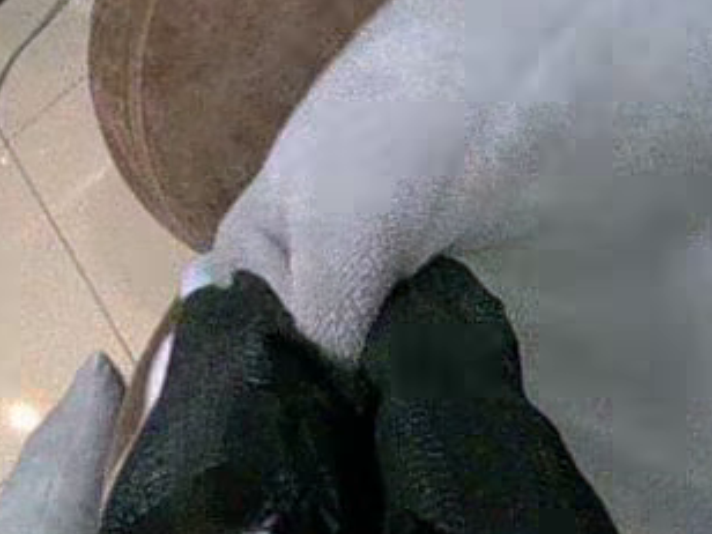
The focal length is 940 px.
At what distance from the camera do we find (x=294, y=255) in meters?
0.081

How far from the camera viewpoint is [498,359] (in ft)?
0.244

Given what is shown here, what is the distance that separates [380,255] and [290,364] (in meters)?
0.014

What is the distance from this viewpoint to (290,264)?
0.264ft

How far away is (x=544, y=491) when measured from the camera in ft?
0.213

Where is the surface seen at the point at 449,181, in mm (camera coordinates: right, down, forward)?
(9, -8, 89)

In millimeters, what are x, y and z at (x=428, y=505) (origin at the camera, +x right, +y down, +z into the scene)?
(5, 16, 63)

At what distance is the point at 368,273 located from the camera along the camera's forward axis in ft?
0.260

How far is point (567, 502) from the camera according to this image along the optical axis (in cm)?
6.5

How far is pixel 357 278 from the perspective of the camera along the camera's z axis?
0.259ft

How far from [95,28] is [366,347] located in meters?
0.542

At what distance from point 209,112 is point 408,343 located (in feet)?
1.628

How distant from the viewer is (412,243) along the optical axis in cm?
8.2
